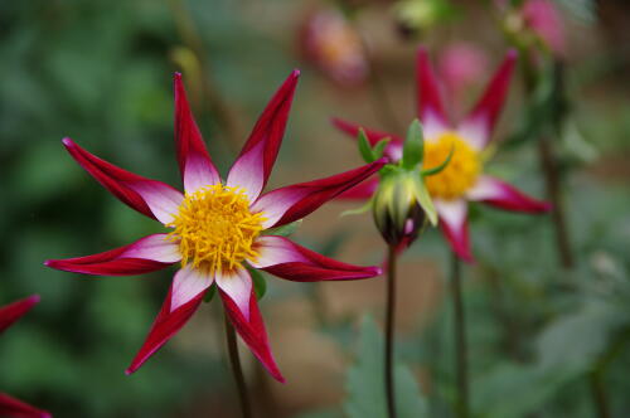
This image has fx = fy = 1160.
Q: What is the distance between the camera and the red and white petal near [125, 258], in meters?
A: 0.30 m
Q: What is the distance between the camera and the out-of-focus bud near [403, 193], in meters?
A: 0.32 m
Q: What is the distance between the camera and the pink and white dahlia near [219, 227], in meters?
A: 0.32 m
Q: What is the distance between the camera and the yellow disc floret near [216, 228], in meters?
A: 0.32 m
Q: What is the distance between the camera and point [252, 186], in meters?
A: 0.33 m
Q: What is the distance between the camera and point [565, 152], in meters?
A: 0.45 m
